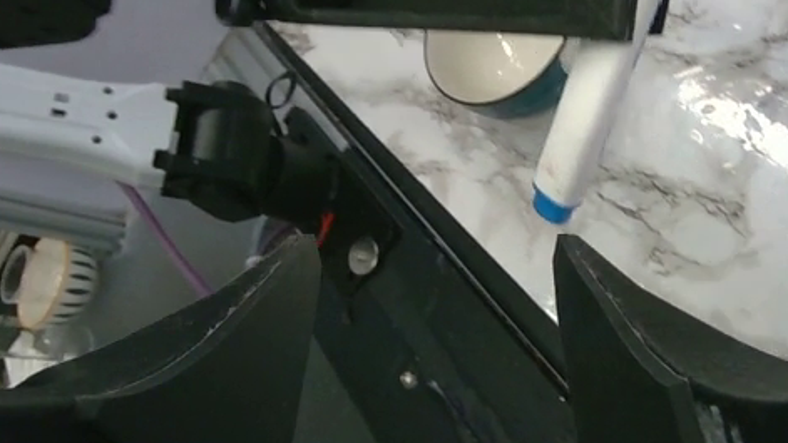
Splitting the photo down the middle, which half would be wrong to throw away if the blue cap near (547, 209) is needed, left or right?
right

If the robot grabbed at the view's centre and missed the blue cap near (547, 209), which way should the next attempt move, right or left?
right

